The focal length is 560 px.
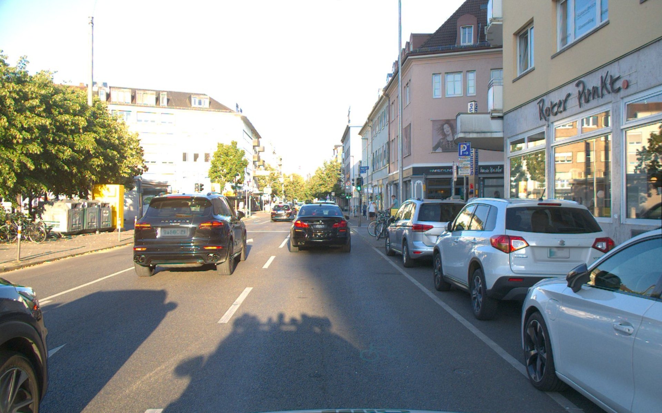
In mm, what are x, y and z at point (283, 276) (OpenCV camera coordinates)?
(-1092, 1460, 11539)

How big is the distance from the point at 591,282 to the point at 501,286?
3.06 m

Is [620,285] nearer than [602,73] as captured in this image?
Yes

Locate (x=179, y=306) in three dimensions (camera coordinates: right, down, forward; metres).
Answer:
(-2.29, 1.45, 8.15)

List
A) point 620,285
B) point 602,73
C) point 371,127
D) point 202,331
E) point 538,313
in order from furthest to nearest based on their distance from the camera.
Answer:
1. point 371,127
2. point 602,73
3. point 202,331
4. point 538,313
5. point 620,285

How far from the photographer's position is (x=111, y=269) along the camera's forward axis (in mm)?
13381

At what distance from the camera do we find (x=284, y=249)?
18.3m

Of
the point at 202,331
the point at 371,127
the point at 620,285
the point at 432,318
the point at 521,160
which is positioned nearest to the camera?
the point at 620,285

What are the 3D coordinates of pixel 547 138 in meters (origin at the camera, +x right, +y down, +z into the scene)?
(6.09, -1.79, 16.06)

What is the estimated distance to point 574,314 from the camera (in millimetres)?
4149

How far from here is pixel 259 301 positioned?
336 inches

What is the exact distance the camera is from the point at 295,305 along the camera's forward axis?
841 centimetres

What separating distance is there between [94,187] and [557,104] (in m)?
23.9

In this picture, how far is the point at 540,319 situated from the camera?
4783mm

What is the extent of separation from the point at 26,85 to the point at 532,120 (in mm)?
20810

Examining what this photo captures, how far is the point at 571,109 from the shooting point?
1448 centimetres

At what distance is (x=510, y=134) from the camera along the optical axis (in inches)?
750

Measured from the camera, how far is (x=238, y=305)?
831 cm

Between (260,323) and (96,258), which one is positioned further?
(96,258)

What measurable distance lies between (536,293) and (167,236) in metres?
7.72

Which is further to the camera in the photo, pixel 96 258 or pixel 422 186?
pixel 422 186

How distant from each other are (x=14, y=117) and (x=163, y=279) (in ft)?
49.5

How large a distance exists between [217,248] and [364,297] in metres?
3.42
